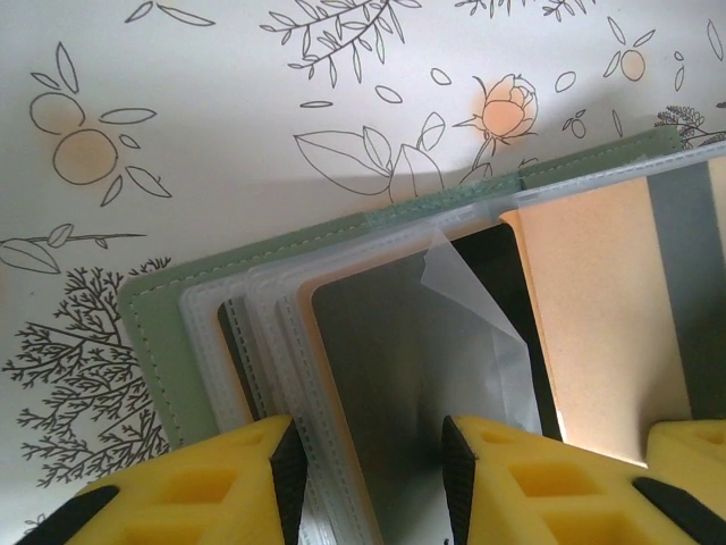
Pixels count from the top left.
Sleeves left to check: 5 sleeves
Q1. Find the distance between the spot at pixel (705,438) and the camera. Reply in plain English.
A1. Relative to the camera, the spot at pixel (705,438) sits at a depth of 9.6 centimetres.

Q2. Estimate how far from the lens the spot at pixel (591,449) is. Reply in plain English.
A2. Measured from the camera, the spot at pixel (591,449) is 11.2 centimetres away.

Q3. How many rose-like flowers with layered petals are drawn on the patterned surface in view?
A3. Just one

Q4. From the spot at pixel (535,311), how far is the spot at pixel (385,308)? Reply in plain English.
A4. Going straight from the spot at pixel (535,311) to the spot at pixel (385,308) covers 4.0 centimetres.

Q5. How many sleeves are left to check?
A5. There are 5 sleeves left to check.

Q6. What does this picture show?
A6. Yellow gripper fingers reach over an open green wallet-like holder with clear plastic sleeves, lying on a surface printed with line-drawn plants.

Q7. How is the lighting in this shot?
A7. The light is soft and rather dim, with shadows around the holder.

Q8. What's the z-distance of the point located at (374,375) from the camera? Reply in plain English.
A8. From where the picture was taken, the point located at (374,375) is about 8.8 centimetres away.

